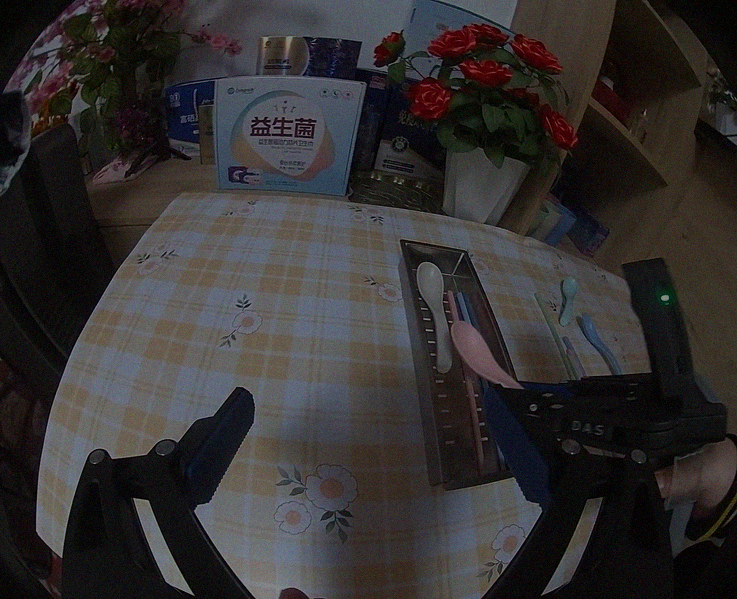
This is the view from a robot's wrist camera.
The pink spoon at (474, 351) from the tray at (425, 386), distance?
5.2 cm.
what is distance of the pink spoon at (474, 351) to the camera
23.0 cm.
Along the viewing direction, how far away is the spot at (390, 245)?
41.0 cm.
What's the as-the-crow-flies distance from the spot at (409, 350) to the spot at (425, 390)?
6.2 cm.
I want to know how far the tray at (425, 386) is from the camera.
23.4 cm.
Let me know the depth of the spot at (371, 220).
45.0 cm.
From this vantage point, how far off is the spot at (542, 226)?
56.4 cm.
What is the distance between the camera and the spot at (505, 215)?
54.4 cm.
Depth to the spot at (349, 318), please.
30.3 cm.
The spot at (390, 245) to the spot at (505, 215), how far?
31.9 cm.
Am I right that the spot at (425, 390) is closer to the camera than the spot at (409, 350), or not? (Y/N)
Y.
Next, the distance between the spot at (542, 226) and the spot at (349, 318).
54.7 cm.
